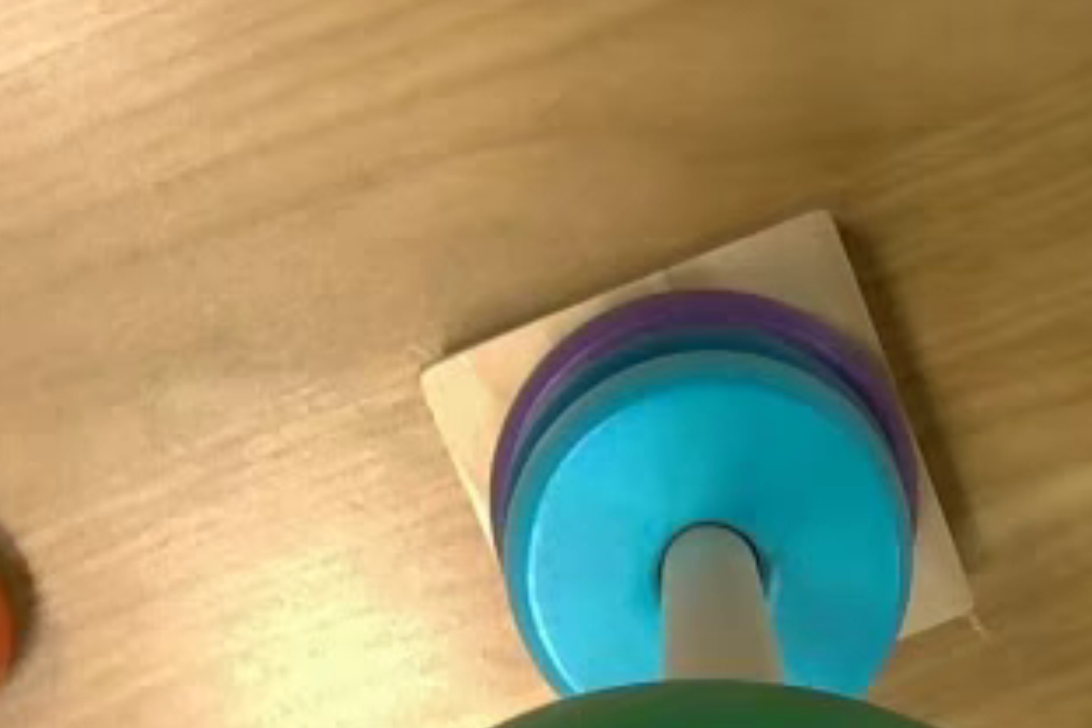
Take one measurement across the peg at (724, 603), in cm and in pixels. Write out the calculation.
True size ~ 1.3 cm
Endpoints: (664, 606), (765, 602)
Size in pixels = sqrt((765 - 664)**2 + (606 - 602)**2) = 101 px
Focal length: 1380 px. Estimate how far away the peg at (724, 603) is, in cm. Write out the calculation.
Distance = focal length * true size / size in pixels = 1380 * 1.3 / 101 = 17.8 cm
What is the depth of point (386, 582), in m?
0.28
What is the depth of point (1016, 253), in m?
0.28
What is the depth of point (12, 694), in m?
0.29
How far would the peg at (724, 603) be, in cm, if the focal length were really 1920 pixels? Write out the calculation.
Distance = focal length * true size / size in pixels = 1920 * 1.3 / 101 = 24.7 cm
